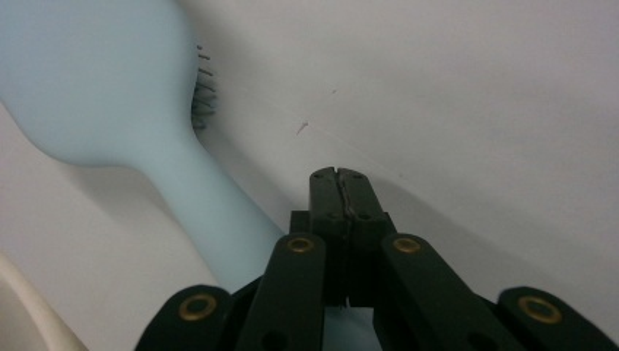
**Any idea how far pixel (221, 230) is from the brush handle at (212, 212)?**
0.6 centimetres

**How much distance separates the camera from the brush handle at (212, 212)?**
9.9 centimetres

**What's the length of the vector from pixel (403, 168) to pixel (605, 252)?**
6.5 centimetres

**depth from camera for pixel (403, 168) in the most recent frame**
11.5 centimetres

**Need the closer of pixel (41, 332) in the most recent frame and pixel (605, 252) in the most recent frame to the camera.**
Pixel (605, 252) in the most recent frame

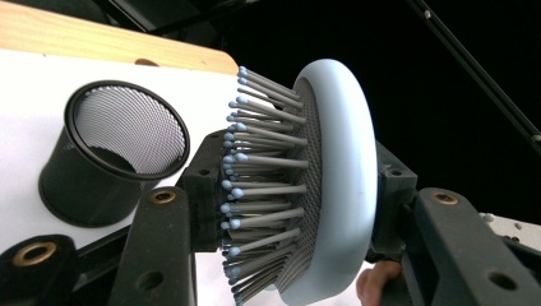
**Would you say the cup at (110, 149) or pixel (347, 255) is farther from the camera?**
The cup at (110, 149)

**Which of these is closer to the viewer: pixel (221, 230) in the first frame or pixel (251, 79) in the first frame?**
Pixel (221, 230) in the first frame

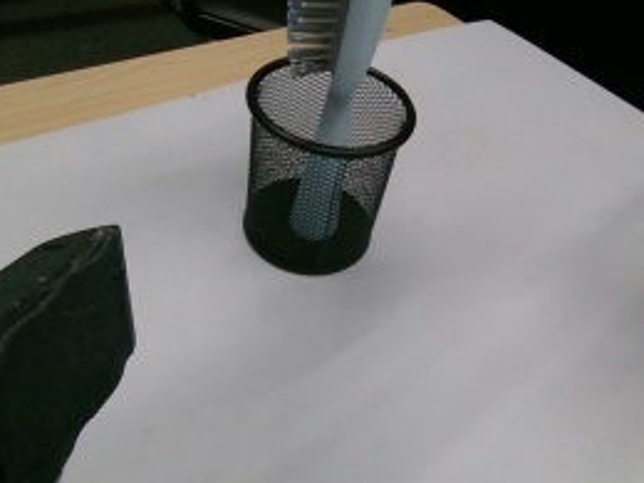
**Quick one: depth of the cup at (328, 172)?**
26.8 centimetres

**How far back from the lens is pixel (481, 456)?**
26.5 centimetres

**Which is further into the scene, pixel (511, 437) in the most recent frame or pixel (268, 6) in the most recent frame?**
Pixel (268, 6) in the most recent frame

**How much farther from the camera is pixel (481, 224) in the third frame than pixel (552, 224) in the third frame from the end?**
28.3 centimetres

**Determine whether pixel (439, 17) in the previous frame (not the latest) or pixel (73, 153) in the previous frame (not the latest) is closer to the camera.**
Pixel (73, 153) in the previous frame (not the latest)

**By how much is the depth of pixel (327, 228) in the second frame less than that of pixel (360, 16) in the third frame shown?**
13.4 centimetres

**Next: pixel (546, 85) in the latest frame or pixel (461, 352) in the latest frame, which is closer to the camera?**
Pixel (461, 352) in the latest frame

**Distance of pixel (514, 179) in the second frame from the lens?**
89.4 centimetres

